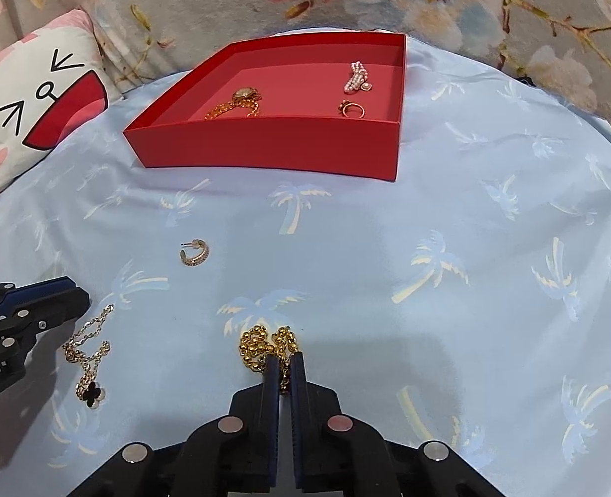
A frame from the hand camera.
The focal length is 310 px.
Operator: Find the red tray. Give the pixel, then the depth in m.
Robot: 274,145, 0.215 m
